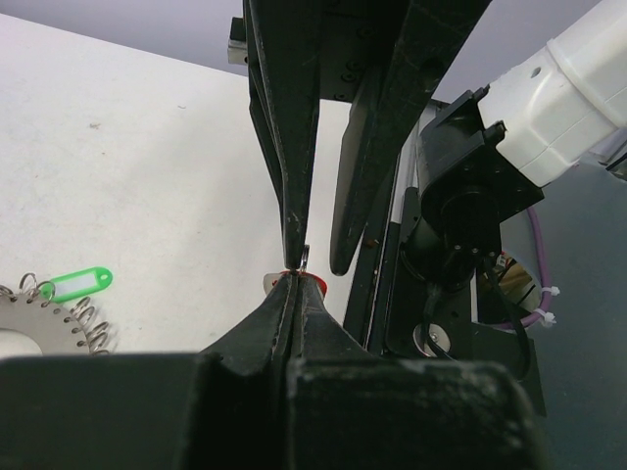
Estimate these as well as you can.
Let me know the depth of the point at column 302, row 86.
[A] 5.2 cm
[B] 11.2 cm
B
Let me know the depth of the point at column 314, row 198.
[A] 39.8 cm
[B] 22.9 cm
A
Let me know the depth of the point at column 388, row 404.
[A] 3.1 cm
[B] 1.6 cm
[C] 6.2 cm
A
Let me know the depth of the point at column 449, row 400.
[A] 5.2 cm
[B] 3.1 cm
B
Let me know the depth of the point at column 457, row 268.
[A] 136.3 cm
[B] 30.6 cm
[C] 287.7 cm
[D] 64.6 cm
B
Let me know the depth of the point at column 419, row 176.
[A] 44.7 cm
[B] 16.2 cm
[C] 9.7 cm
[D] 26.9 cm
D
